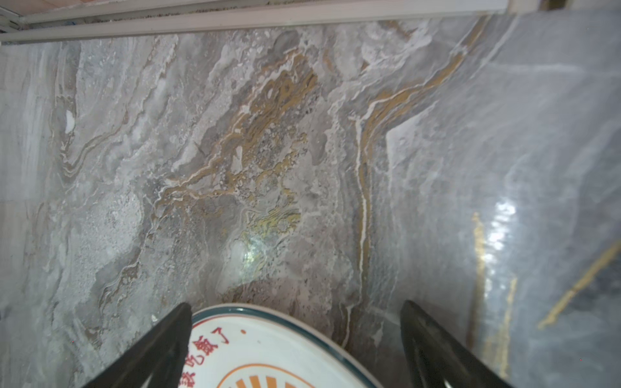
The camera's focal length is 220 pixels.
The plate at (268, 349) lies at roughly 4.5 in from the camera.
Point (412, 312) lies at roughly 3.3 in from the camera.
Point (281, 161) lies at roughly 4.6 in from the camera.
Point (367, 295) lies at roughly 4.0 in from the camera.
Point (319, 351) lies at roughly 3.8 in from the camera.
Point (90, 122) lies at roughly 7.7 in from the camera.
